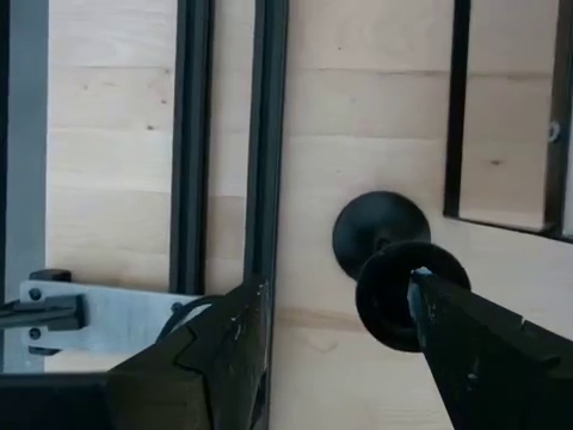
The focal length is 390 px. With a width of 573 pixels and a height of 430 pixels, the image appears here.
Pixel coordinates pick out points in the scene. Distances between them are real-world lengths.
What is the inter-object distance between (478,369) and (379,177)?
0.694 ft

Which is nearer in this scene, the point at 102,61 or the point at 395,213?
the point at 395,213

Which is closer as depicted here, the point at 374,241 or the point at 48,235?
the point at 374,241

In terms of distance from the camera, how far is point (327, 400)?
0.294 meters

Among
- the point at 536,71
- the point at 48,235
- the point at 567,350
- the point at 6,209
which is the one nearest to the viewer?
the point at 567,350

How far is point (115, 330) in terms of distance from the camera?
0.961ft

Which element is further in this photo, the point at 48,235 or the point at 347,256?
the point at 48,235

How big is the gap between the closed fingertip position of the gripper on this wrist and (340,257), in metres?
0.172

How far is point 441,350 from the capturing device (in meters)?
0.086

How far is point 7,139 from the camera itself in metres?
1.124

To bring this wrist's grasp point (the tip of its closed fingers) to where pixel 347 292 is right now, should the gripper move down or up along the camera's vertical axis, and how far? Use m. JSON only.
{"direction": "down", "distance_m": 0.037}

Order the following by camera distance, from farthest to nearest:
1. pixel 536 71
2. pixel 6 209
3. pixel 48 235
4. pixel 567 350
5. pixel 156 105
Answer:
pixel 6 209
pixel 48 235
pixel 156 105
pixel 536 71
pixel 567 350

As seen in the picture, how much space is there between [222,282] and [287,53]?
0.176 metres

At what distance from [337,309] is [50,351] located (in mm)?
227

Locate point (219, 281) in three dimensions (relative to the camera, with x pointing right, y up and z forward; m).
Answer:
(-0.051, -0.051, 0.298)

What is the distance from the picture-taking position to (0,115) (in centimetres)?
112.1

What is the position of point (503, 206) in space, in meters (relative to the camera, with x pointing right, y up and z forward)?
(0.149, 0.006, 0.259)

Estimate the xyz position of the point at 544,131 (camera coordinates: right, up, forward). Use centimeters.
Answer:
(17.3, 5.5, 25.1)

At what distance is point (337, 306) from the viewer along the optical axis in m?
0.287

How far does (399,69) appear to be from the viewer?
266 mm

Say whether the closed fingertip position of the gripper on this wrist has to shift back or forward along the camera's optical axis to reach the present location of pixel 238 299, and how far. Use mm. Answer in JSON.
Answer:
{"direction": "back", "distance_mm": 21}

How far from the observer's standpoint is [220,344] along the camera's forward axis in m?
0.067

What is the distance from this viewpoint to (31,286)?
0.304 metres

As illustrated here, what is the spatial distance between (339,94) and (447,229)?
0.122 m

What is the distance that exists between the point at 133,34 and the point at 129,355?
24.3 cm

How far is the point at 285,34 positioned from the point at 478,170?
0.542ft

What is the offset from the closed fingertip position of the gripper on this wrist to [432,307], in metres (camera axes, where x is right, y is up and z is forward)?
(0.021, -0.002, -0.019)
